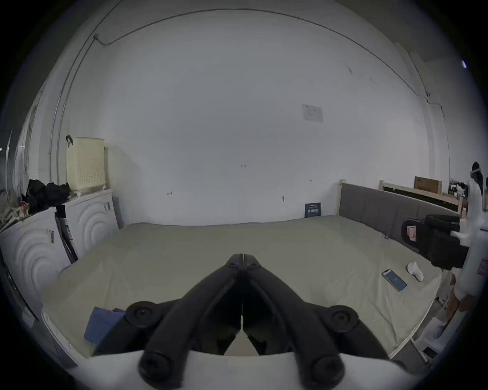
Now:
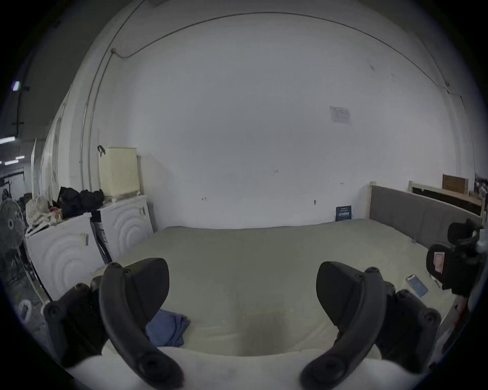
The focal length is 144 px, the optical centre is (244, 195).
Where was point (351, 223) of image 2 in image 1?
[321, 220]
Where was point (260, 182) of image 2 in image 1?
[227, 177]
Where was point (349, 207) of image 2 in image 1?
[318, 204]
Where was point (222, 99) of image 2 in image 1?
[194, 91]
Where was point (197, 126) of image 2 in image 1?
[167, 118]
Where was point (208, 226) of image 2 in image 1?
[174, 222]
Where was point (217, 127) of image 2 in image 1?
[187, 119]
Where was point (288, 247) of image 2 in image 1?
[255, 243]
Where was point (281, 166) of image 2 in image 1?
[250, 161]
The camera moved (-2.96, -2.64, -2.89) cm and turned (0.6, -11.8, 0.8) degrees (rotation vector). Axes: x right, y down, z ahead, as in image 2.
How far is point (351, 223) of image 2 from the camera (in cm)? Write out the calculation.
In image 1: (321, 220)
Lens distortion: too large to triangulate
Estimated depth ≈ 101.1 cm
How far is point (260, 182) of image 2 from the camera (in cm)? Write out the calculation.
In image 1: (227, 177)
Lens distortion: small
With the camera's turn undone = (227, 177) rotated by (-0.6, 11.8, -0.8) degrees = (257, 179)
Parallax in x = 257 − 260 = -3 px, too small to triangulate
Estimated depth ≈ 118.5 cm
